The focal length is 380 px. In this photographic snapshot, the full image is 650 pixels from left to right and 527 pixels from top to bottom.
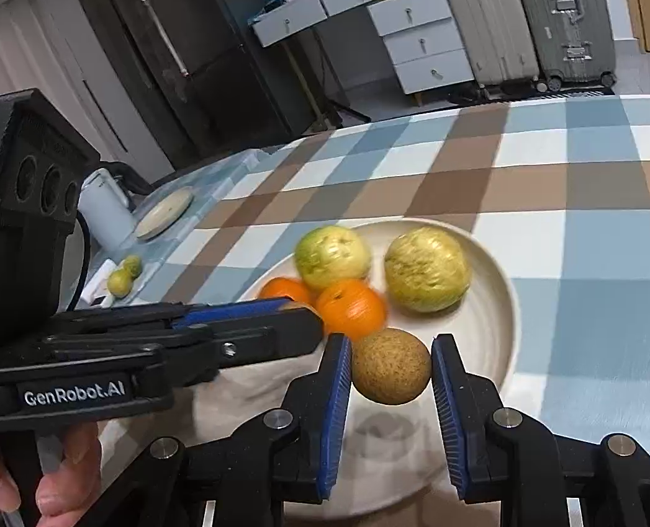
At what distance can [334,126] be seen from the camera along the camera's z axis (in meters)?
2.03

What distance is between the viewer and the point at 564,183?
0.795ft

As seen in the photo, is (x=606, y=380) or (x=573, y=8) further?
(x=573, y=8)

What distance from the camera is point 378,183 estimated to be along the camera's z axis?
368 mm

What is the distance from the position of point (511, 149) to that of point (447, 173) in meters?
0.07

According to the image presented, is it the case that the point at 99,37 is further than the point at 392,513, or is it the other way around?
the point at 99,37

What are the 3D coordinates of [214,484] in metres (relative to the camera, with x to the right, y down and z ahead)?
(-0.024, 0.045, 0.067)

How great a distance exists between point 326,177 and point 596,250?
0.31 metres

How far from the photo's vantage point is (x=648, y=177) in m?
0.20

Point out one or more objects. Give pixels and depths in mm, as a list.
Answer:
- tan speckled round fruit (391, 374): 113 mm

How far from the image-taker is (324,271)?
9.35 inches

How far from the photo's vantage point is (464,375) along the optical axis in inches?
3.56

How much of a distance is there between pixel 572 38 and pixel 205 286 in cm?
158.6

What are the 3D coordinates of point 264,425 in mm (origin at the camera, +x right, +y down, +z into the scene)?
(-14, 36, 79)

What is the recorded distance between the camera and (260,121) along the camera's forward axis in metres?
2.10

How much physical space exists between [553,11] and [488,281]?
152.4 centimetres

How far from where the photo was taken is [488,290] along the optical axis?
0.19 m

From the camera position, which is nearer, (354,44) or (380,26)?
(380,26)
